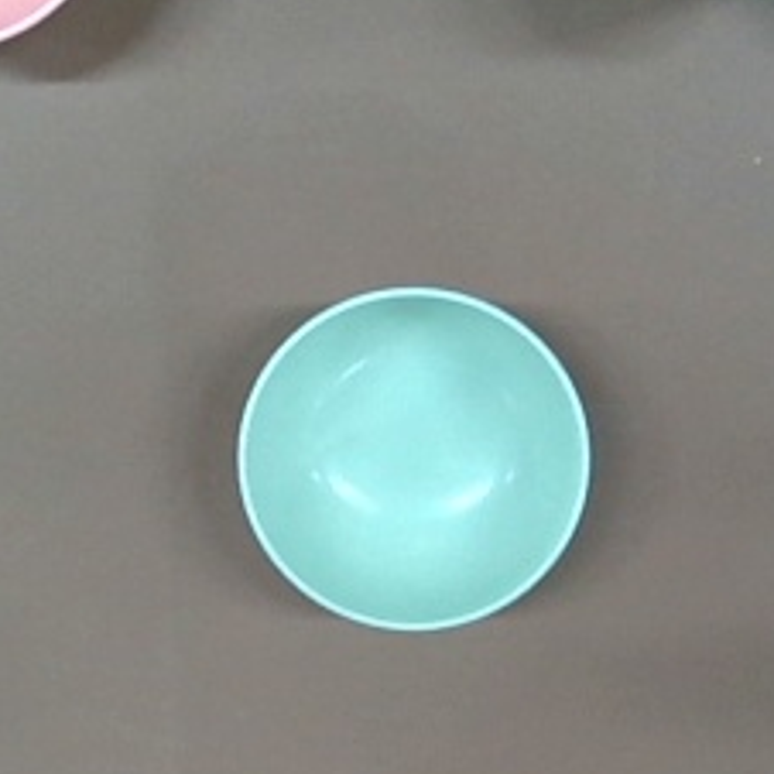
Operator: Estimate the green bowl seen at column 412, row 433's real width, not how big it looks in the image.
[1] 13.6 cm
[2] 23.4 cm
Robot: 1
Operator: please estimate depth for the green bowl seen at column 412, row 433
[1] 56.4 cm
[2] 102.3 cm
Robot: 1
